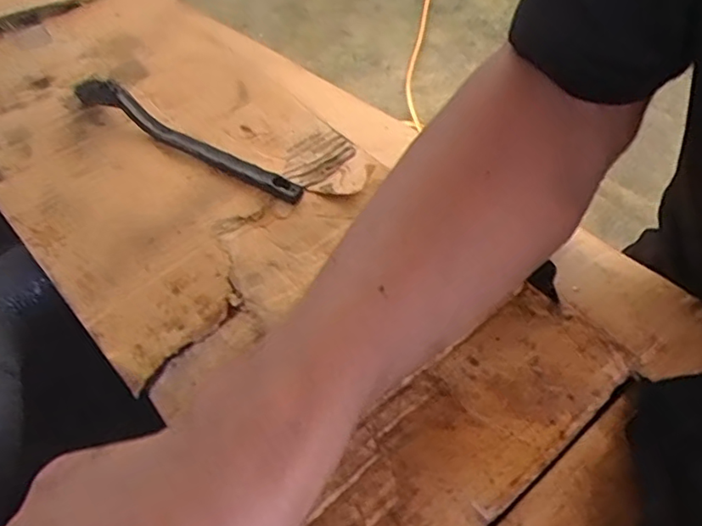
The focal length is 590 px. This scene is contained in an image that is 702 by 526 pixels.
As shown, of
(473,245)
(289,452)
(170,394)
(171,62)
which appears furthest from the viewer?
(171,62)

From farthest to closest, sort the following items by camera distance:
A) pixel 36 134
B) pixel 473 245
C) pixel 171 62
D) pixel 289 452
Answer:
1. pixel 171 62
2. pixel 36 134
3. pixel 473 245
4. pixel 289 452

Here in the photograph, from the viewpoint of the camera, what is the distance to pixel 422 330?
0.778 feet

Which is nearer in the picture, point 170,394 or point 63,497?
point 63,497

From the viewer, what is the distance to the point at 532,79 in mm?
283

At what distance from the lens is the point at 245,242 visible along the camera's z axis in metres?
0.330

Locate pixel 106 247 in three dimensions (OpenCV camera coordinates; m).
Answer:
(-0.135, -0.009, 0.326)

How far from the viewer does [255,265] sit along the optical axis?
31.9 centimetres

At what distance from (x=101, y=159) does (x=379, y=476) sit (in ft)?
0.845

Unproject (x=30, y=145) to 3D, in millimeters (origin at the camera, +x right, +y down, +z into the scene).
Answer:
(-202, -74, 373)

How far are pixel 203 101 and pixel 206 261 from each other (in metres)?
0.148

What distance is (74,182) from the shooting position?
0.356 metres

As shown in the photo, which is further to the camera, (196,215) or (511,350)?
(196,215)

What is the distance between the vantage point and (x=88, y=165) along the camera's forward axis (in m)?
0.365

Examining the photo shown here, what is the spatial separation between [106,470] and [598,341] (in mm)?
235

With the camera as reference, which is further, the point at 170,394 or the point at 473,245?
the point at 170,394

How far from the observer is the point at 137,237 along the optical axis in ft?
1.076

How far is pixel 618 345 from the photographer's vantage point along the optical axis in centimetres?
30.5

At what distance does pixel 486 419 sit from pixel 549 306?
75 millimetres

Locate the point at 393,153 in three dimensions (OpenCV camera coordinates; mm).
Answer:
(28, -73, 395)

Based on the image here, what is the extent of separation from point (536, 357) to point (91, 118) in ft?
1.031

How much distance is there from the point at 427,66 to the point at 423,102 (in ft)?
0.560

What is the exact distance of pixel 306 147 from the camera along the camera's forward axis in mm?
385
